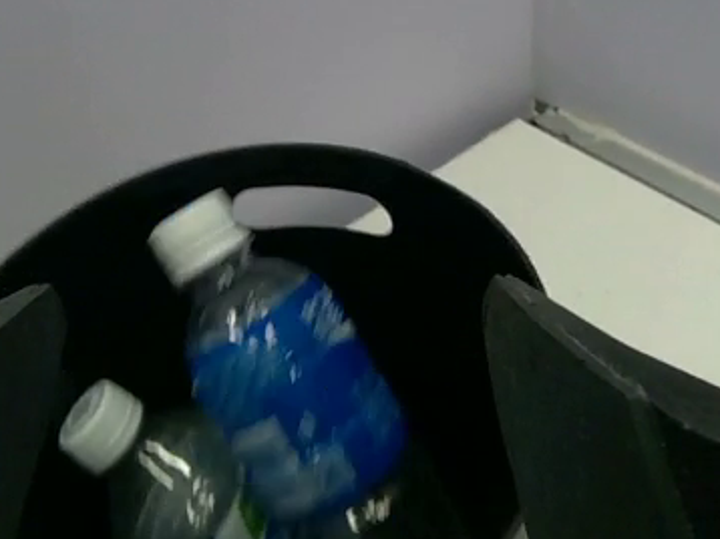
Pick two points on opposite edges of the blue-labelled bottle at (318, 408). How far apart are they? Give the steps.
Physical size ≈ 6.0 cm
Edge pixels: (237, 456), (380, 372)
Size in the image = √((380 - 237)² + (456 - 372)²) = 166 px
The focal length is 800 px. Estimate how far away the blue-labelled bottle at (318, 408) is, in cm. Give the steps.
Depth = focal length × physical size / size in the image = 800 × 6.0 / 166 = 28.9 cm
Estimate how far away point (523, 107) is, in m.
0.719
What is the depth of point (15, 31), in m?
0.431
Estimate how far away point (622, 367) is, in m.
0.099
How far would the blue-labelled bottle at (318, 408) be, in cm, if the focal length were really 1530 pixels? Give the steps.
Depth = focal length × physical size / size in the image = 1530 × 6.0 / 166 = 55.3 cm
